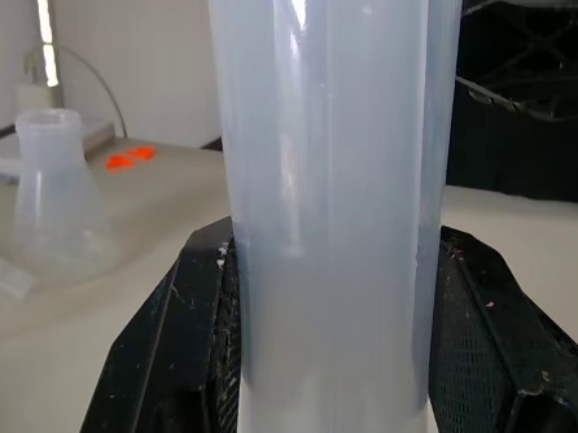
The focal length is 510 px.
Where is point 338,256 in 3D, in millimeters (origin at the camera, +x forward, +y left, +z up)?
(75, -7, -6)

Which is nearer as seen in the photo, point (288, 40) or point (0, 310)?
point (288, 40)

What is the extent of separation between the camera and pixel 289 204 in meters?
0.073

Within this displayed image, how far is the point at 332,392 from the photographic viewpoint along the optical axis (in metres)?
0.083

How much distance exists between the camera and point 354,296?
77mm

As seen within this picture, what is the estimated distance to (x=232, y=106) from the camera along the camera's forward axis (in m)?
0.073

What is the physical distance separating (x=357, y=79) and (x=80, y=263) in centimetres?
40.3

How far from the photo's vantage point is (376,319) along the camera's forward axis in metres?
0.079

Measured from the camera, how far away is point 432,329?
8.7 cm

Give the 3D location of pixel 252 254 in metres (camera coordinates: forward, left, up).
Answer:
(0.080, 0.006, -0.006)

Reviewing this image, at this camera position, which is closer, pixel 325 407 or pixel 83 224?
pixel 325 407

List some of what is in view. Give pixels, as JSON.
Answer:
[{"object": "small clear flask", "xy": [58, 183]}, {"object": "clear barrel", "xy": [331, 205]}]

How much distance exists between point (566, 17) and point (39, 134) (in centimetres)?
38.0

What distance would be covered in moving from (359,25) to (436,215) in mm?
32

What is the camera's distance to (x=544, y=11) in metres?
0.094

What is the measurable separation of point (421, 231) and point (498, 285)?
0.013 meters

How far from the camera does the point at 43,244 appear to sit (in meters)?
0.401
